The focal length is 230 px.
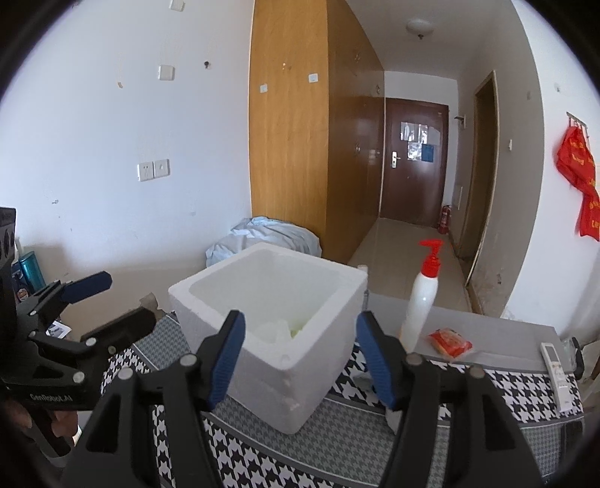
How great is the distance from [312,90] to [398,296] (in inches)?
63.72

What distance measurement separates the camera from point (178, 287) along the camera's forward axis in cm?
24.2

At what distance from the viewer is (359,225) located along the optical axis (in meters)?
2.398

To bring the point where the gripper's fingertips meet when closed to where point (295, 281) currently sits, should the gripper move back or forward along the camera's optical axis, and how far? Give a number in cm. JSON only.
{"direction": "forward", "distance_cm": 19.8}

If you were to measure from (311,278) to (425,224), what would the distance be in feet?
12.192

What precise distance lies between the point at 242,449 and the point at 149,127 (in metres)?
1.223

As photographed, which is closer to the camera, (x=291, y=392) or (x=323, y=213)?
(x=291, y=392)

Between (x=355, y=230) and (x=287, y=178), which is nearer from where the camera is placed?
(x=287, y=178)

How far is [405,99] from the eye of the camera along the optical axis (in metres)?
2.710

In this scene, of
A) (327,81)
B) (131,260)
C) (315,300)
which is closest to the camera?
(315,300)

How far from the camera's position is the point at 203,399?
60mm

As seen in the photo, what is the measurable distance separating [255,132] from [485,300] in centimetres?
206.4

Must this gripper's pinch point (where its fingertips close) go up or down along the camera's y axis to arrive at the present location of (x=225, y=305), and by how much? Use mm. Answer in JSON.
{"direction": "down", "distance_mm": 32}

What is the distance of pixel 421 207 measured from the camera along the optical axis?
330.5cm

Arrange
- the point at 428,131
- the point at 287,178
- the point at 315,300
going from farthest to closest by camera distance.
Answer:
the point at 428,131 > the point at 287,178 > the point at 315,300

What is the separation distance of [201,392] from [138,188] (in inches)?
44.60

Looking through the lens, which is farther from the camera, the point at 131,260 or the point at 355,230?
the point at 355,230

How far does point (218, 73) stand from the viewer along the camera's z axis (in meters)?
1.012

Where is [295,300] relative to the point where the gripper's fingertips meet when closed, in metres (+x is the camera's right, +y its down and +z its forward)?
(-0.008, 0.030, 0.210)

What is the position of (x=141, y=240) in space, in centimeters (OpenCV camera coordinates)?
(-78.2, -7.6, 93.4)

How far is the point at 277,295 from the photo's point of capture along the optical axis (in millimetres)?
358

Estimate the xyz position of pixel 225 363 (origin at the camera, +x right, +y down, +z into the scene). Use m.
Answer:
(-0.031, 0.044, 0.083)

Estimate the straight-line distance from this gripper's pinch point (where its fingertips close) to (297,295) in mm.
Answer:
204

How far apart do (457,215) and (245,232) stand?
274.2 cm

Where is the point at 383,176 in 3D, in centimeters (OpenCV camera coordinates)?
(133.7, -127.2, 341.4)

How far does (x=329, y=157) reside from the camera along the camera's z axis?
1.289m

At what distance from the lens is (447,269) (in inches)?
82.62
